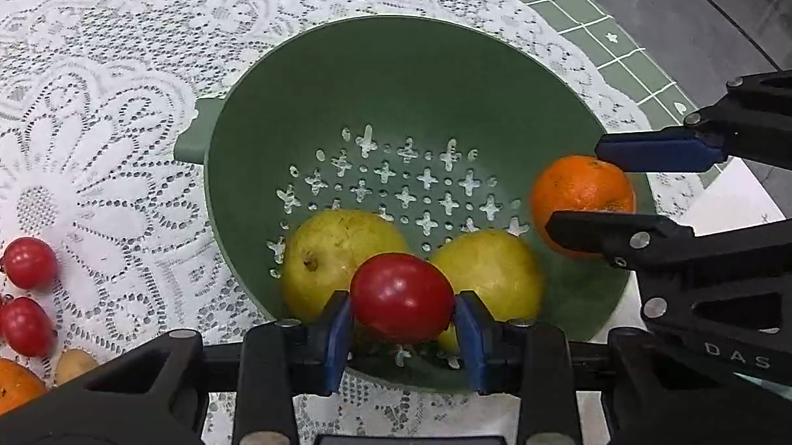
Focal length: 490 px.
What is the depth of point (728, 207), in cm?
36.1
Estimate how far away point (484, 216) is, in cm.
29.7
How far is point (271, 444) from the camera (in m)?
0.06
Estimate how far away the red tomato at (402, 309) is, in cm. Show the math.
True span: about 2.7 cm
Opposite edges: (402, 254), (402, 343)
Span in the image = 343 - 254 = 89 px
Distance from the camera = focal length * true span / span in the image = 490 * 2.7 / 89 = 14.9 cm
